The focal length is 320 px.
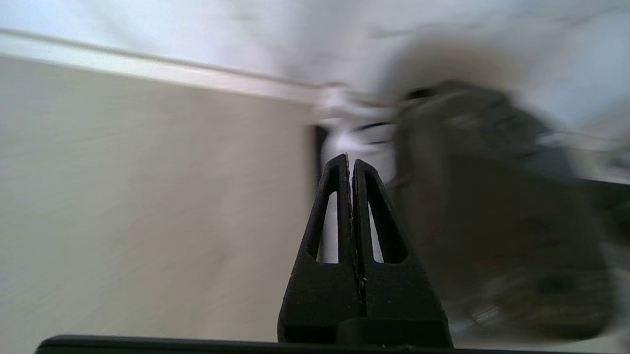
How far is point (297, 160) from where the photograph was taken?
596 millimetres

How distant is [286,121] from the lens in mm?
639

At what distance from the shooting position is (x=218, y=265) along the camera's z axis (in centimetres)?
45.8

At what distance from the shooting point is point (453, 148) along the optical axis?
453mm

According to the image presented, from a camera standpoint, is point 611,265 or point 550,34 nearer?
point 611,265

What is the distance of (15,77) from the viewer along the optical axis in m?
0.522

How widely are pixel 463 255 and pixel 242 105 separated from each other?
1.550 feet

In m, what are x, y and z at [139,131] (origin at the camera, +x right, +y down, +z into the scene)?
(-0.297, -0.084, 0.534)

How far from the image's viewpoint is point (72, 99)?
1.739ft

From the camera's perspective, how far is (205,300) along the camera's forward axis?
0.429 m

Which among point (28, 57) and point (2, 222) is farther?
point (28, 57)

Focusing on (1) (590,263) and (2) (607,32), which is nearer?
(1) (590,263)

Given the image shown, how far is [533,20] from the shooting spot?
1.870 feet

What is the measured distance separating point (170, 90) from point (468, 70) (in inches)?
23.31

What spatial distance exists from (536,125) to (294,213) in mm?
419

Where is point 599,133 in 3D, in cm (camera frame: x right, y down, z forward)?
(75.9, -12.9, 84.6)

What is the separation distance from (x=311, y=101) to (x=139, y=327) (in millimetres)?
499

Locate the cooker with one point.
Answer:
[492, 211]
